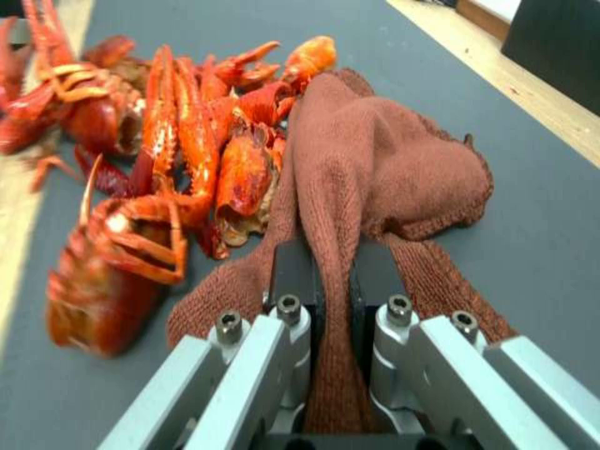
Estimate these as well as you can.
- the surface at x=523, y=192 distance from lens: 23 cm.
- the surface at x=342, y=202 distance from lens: 11 cm.
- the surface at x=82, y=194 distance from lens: 14 cm.
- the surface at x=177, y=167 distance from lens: 15 cm.
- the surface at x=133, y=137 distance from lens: 16 cm.
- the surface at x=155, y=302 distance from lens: 12 cm.
